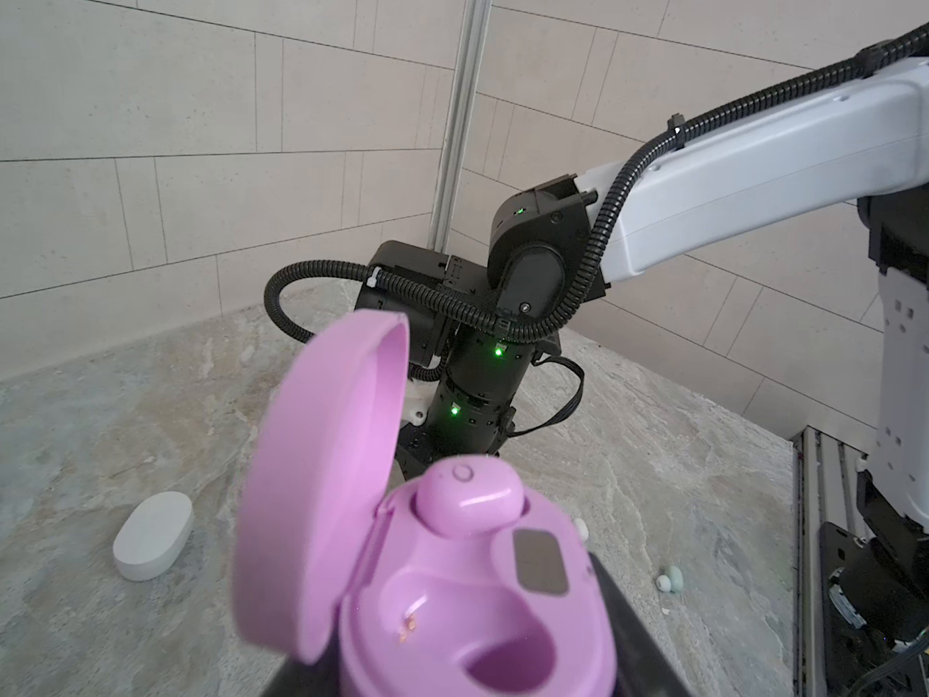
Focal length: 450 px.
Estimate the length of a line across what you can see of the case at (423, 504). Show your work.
Real size: about 5.5 cm
Endpoints: (239, 504), (554, 504)
Apparent size = 554 - 239 = 315 px
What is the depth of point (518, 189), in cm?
85.9
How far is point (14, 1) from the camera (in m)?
0.375
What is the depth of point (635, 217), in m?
0.264
